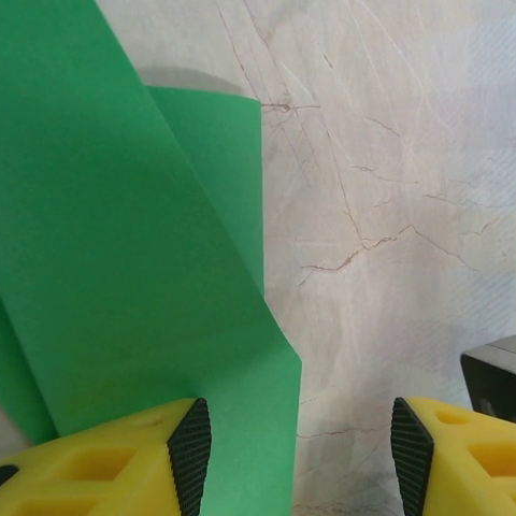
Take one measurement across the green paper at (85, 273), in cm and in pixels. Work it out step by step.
Actual size ~ 4.2 cm
Edges: (5, 308), (219, 217)
Size in pixels = sqrt((219 - 5)**2 + (308 - 217)**2) = 233 px
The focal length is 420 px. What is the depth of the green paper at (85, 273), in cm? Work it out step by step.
Depth = focal length * actual size / size in pixels = 420 * 4.2 / 233 = 7.6 cm
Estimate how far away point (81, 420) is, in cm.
7.6
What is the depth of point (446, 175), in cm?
19.4
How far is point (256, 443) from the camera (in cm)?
11.0
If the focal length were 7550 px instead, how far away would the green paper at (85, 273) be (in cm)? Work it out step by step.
Depth = focal length * actual size / size in pixels = 7550 * 4.2 / 233 = 136.1 cm
